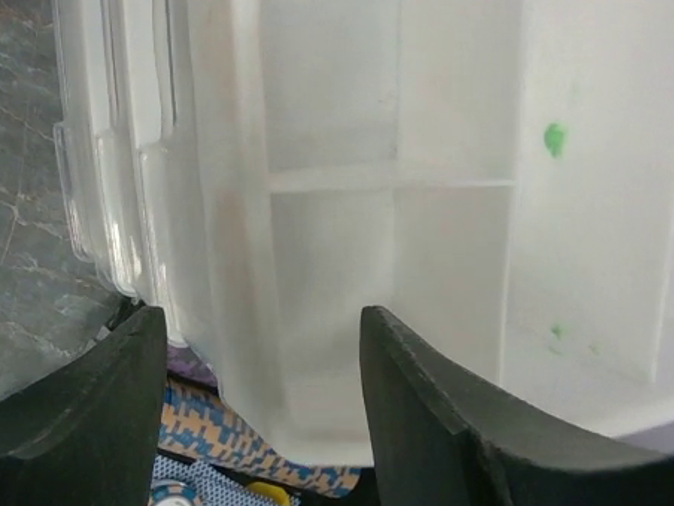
Prompt: Which is nearer to the camera, would you say: point x=361, y=250 or point x=69, y=184?
Response: point x=361, y=250

Prompt: Give me the depth of point x=366, y=5.
Response: 17.7cm

Prompt: Compute the depth of point x=24, y=8 in camera coordinates.
Response: 30.4cm

Prompt: Point x=79, y=248 or point x=221, y=155: which one is farther away from the camera?
Response: point x=79, y=248

Prompt: Please tell me the depth of point x=397, y=235 as seen from the camera.
Response: 19.8cm

